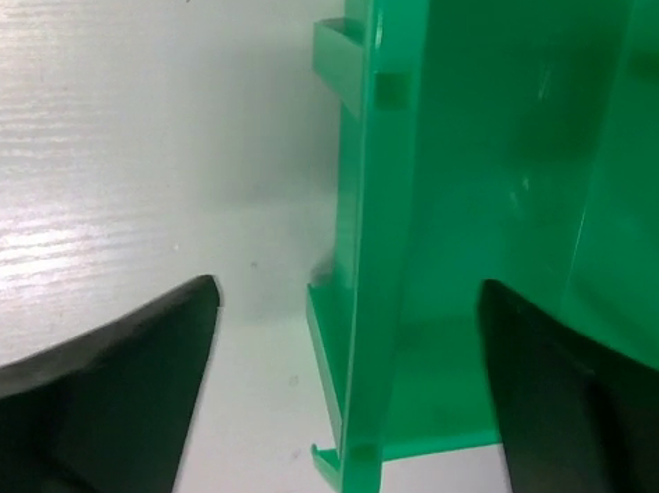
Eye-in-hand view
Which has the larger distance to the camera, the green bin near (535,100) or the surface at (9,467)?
green bin near (535,100)
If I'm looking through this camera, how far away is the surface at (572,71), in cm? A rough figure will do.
18
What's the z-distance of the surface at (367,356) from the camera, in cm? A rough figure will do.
12
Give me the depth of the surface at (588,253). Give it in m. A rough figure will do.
0.21
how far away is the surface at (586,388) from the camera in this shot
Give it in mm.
75
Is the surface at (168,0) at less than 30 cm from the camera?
Yes
